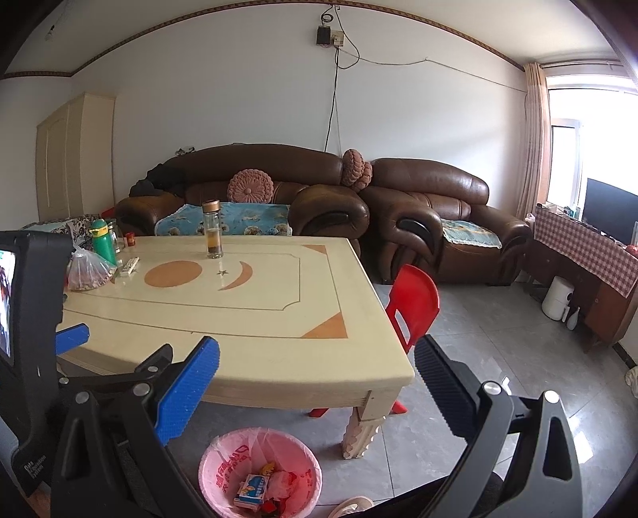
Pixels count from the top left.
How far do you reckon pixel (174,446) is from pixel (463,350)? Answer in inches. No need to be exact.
54

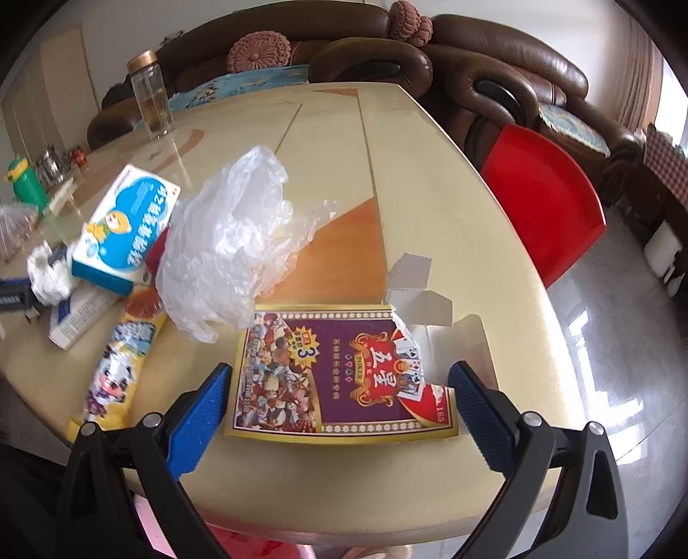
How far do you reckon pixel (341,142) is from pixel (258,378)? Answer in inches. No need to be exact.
10

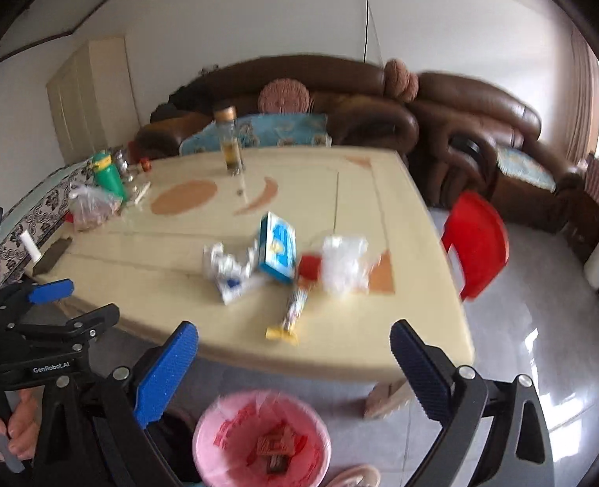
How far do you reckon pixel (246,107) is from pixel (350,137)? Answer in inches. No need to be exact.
36

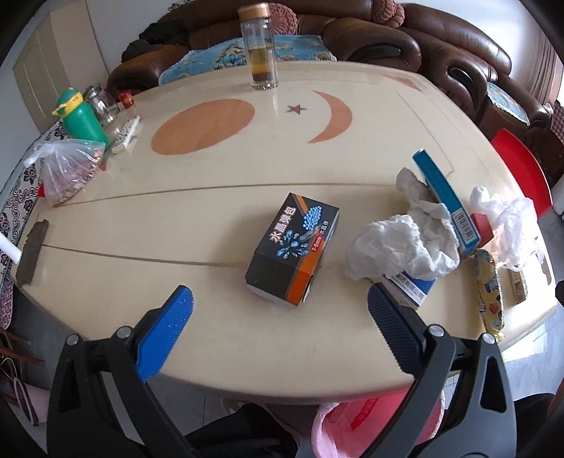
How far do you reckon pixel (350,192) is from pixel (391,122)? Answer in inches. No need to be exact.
8

